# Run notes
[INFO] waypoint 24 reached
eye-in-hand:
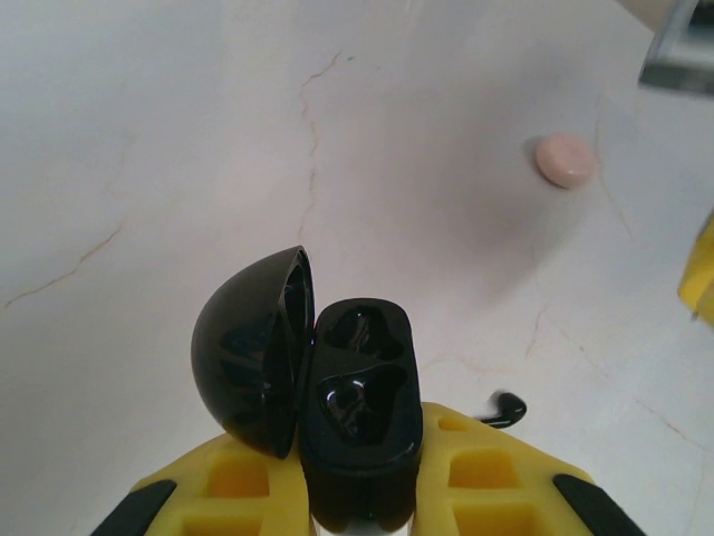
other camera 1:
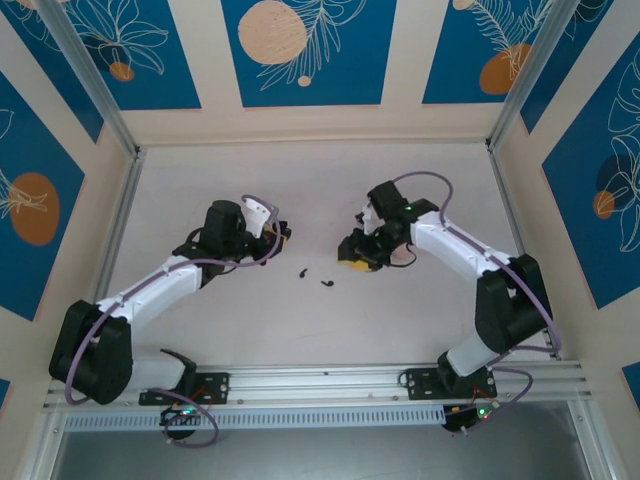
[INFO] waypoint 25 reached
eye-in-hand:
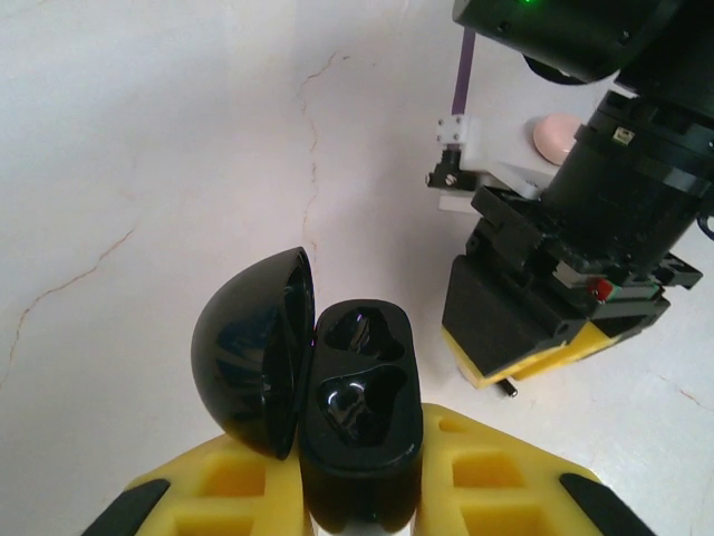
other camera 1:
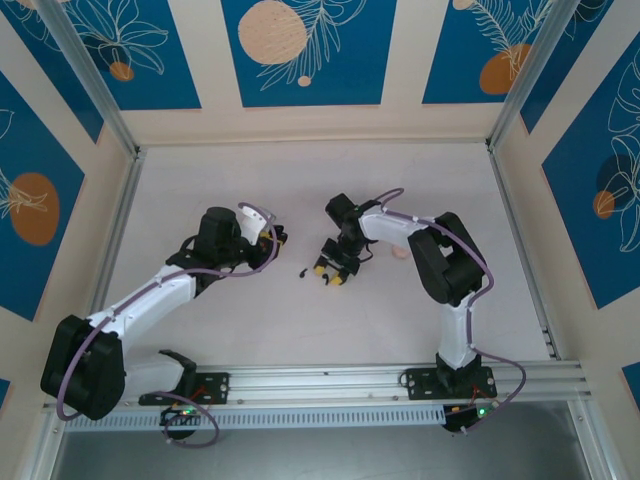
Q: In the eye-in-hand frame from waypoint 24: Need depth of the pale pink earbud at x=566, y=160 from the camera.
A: It's about 34.6 centimeters away.
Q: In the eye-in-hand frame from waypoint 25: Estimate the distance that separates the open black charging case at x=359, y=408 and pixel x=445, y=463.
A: About 1.8 centimeters, straight-line.
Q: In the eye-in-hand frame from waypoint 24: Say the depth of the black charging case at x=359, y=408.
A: It's about 7.8 centimeters away.
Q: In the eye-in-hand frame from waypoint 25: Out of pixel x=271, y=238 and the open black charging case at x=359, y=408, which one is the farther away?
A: Pixel x=271, y=238 is more distant.
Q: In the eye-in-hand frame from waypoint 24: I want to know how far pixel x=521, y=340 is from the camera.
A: I'd estimate 28.2 centimeters.
